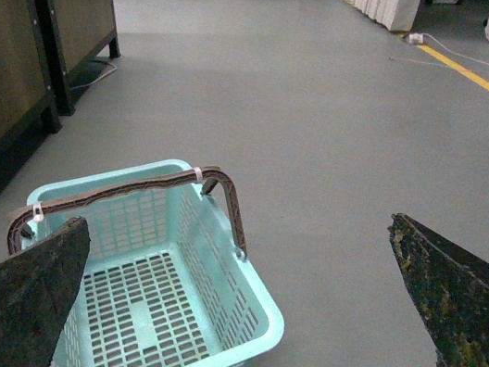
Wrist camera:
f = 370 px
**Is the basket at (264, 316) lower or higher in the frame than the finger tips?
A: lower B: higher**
A

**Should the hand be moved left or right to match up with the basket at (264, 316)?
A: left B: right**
B

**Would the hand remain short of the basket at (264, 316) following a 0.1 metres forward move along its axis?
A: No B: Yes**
B

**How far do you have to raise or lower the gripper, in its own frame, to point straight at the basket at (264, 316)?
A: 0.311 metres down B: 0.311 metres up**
A

